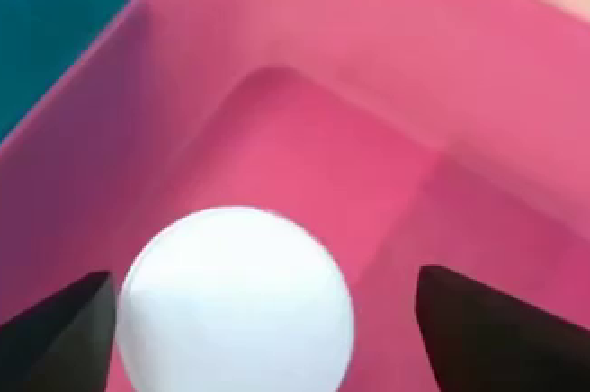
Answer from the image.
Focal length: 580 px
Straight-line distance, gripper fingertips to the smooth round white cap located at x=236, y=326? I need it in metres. 0.008
